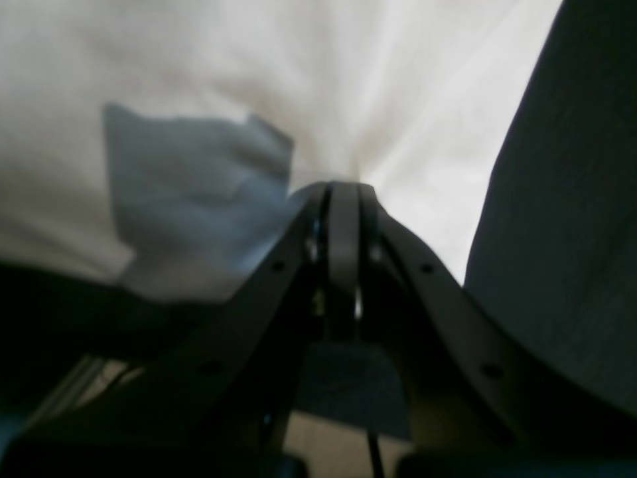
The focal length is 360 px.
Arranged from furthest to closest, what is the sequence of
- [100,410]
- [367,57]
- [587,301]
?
[587,301] → [367,57] → [100,410]

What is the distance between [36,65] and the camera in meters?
0.109

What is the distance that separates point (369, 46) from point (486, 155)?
0.053 meters

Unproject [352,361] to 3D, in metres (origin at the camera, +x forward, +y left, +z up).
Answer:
(0.156, -0.015, -0.053)

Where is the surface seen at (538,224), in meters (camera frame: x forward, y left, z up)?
(0.133, -0.085, 0.006)

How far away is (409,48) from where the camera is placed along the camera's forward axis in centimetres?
10.6

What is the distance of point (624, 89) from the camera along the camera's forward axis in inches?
4.53

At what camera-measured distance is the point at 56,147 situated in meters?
0.118

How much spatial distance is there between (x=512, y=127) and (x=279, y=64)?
0.080 meters

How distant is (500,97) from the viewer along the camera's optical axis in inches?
4.53

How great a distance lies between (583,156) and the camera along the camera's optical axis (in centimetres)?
12.3

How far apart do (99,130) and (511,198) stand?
13.9 centimetres

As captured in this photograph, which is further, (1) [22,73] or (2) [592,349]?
(2) [592,349]

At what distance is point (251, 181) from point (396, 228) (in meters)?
0.052

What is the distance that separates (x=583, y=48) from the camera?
110mm

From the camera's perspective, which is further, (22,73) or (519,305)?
(519,305)

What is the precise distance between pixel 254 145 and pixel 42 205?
72mm

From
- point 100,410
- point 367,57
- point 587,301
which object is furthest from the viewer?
point 587,301

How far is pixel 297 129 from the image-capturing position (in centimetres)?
11.1

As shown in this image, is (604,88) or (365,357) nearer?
(604,88)

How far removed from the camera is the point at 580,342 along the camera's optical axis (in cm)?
15.6

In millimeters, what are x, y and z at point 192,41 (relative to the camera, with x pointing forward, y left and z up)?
(106, 35, 56)

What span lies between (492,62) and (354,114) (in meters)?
0.049
